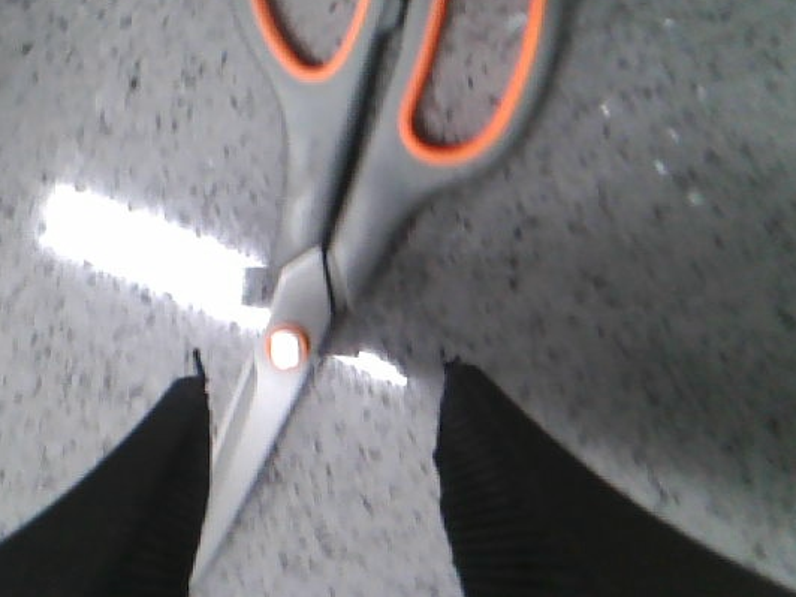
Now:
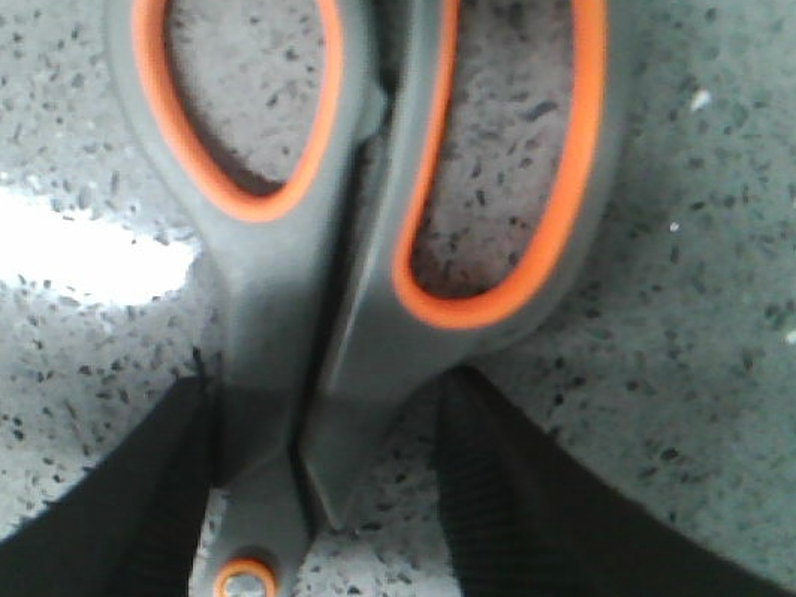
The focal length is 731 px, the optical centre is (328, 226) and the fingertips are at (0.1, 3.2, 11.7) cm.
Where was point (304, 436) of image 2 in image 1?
[332, 238]
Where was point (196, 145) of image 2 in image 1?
[278, 32]
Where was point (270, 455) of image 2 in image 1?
[308, 252]
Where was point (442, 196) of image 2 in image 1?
[442, 79]
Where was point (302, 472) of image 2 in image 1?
[330, 266]
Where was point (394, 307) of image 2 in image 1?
[397, 145]
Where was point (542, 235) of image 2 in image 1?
[505, 100]
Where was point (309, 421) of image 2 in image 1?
[336, 227]
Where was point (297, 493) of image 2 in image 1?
[325, 281]
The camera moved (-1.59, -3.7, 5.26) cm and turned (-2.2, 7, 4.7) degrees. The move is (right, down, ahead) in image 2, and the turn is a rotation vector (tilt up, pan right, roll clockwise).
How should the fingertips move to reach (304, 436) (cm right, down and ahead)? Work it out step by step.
Match in image 1: (332, 238)
Lens distortion: small
With the camera's turn undone = (332, 238) rotated by (2.2, -7, -4.7) degrees = (242, 213)
Shift in y = 213 - 436 = -223 px
Pixels from centre = 213 - 226 = -13 px
Depth = (focal length × move down - pixels from centre × move ahead) / shift = (731 × (-3.7) - (-13) × 5.26) / (-223) = (-2704.7 - (-68.38)) / (-223) = -2636.32 / (-223) = 11.8 cm
Right of the camera = (x - centre x) × depth / focal length = (304 - 328) × 11.8 / 731 = -0.4 cm
Down from the camera = (y - centre y) × depth / focal length = (436 - 226) × 11.8 / 731 = 3.4 cm
From the fingertips = (right, down, depth) - fingertips = (-0.4, 3.4, 11.8) - (0.1, 3.2, 11.7) = (-0.5, 0.2, 0.1) cm
Would closing now pinch that exact spot? yes
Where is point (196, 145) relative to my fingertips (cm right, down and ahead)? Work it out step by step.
Match in image 1: (278, 32)
Lens distortion: small
With the camera's turn undone = (278, 32) rotated by (2.2, -7, -4.7) degrees = (169, 7)
Shift in y = 7 - 145 = -138 px
Pixels from centre = 7 - 226 = -219 px
Depth = (focal length × move down - pixels from centre × move ahead) / shift = (731 × (-3.7) - (-219) × 5.26) / (-138) = (-2704.7 - (-1151.94)) / (-138) = -1552.76 / (-138) = 11.3 cm
Right of the camera = (x - centre x) × depth / focal length = (196 - 328) × 11.3 / 731 = -2.0 cm
Down from the camera = (y - centre y) × depth / focal length = (145 - 226) × 11.3 / 731 = -1.3 cm
From the fingertips = (right, down, depth) - fingertips = (-2.0, -1.3, 11.3) - (0.1, 3.2, 11.7) = (-2.1, -4.5, -0.4) cm
Would closing now pinch that exact spot? no
